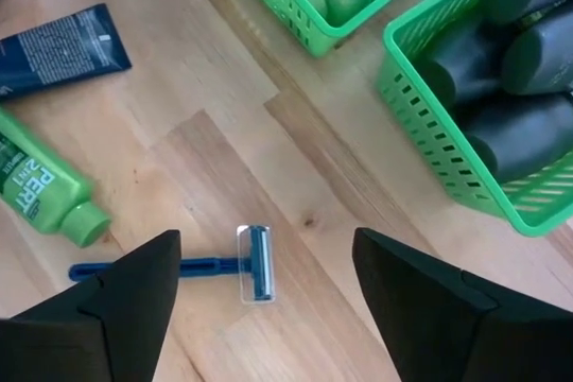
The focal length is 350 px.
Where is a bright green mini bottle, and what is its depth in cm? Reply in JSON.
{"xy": [21, 180], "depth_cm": 18.3}
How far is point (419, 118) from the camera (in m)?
0.175
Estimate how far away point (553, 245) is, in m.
0.201
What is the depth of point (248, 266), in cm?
19.4
